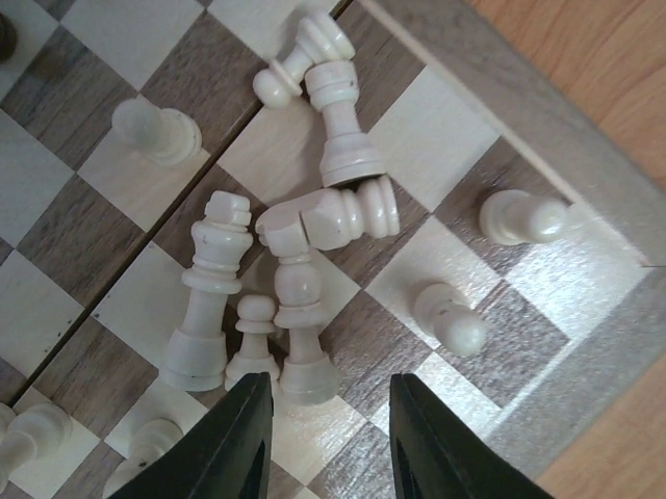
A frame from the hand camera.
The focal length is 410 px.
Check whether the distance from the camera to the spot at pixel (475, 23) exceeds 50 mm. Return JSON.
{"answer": true}

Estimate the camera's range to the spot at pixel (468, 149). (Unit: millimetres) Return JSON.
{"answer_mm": 119}

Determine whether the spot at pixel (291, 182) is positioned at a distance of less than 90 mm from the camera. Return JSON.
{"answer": false}

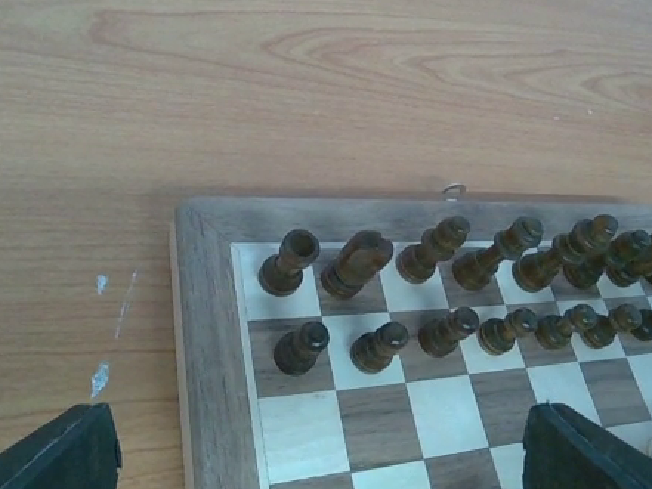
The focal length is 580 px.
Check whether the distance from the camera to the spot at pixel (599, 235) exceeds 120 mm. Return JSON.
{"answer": true}

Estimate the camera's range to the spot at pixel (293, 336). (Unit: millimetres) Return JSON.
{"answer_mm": 205}

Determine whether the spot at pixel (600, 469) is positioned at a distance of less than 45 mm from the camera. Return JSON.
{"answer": false}

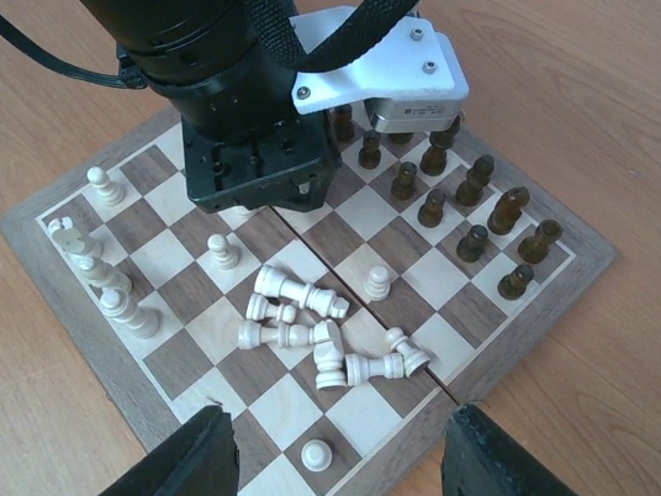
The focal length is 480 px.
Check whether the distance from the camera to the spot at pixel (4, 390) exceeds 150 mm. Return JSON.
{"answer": true}

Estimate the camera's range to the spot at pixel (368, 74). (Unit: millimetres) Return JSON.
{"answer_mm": 203}

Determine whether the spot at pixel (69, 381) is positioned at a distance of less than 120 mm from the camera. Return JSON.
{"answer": false}

